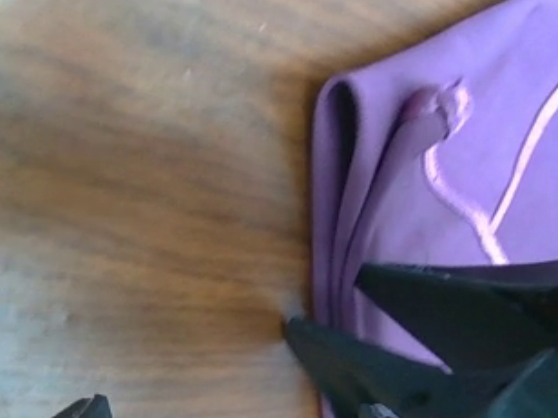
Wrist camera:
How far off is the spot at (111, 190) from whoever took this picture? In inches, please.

7.3in

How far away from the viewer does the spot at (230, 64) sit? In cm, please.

20.4cm

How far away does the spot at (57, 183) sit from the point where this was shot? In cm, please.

17.4cm

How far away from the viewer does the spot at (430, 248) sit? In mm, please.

298mm

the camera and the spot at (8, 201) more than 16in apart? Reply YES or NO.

NO

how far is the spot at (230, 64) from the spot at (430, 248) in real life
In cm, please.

13.4cm

